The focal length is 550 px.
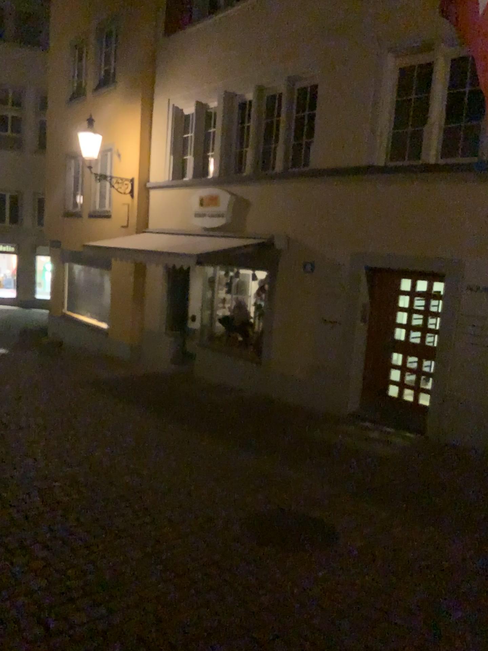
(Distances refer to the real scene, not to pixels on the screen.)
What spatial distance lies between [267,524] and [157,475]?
49.3 inches

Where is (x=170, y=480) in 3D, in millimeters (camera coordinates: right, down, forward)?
(-633, 1412, 4754)

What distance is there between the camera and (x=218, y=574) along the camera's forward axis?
3250 millimetres

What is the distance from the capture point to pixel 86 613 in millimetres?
2775

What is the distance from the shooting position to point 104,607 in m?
2.83

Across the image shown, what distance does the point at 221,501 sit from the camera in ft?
14.4

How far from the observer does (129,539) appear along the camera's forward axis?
11.8 feet

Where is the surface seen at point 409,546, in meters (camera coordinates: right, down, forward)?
(1.17, 1.60, 3.83)

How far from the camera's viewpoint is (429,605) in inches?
123

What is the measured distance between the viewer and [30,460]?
4988 millimetres

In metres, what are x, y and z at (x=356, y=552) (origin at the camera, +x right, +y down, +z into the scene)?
(0.76, 1.58, 3.69)

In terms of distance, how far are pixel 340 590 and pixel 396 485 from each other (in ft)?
6.52

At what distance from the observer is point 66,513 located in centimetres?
392

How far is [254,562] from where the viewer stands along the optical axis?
344 cm
